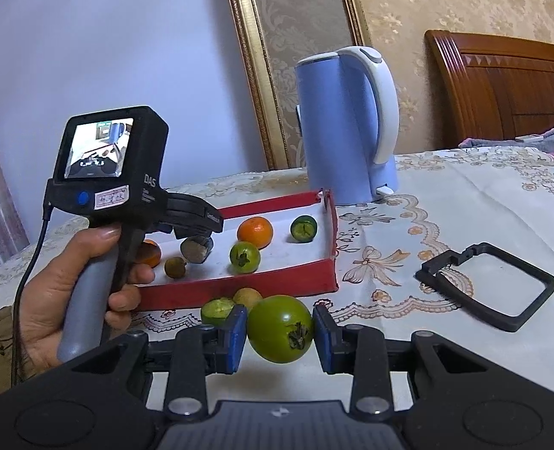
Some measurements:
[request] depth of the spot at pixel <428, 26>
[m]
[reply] Looks like 0.895 m.
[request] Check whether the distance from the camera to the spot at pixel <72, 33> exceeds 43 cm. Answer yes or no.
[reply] Yes.
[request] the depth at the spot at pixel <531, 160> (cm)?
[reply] Its depth is about 50.6 cm.
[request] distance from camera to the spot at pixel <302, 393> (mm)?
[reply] Roughly 189 mm.
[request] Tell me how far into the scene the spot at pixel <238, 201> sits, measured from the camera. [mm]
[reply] Somewhere near 609 mm.
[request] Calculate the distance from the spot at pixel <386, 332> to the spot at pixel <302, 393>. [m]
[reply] Close to 0.080 m.
